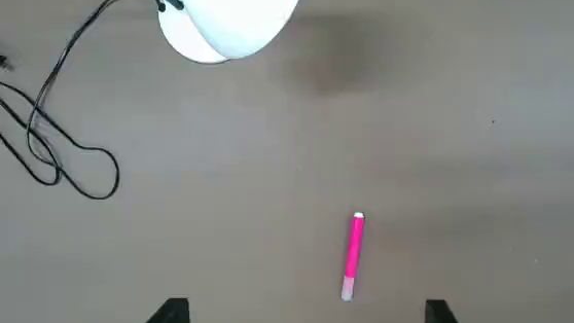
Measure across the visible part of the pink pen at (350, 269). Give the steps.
Physical size ≈ 13.5 cm
Opposite edges: (346, 301), (360, 212)
Size in the image = sqrt((360 - 346)^2 + (301 - 212)^2) = 90 px
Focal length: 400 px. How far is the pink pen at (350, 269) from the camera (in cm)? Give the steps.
Depth = focal length * physical size / size in the image = 400 * 13.5 / 90 = 60.0 cm
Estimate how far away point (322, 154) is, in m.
0.590
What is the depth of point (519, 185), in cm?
59.8
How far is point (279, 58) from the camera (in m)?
0.580
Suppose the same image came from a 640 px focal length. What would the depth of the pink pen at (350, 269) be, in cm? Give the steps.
Depth = focal length * physical size / size in the image = 640 * 13.5 / 90 = 96.0 cm
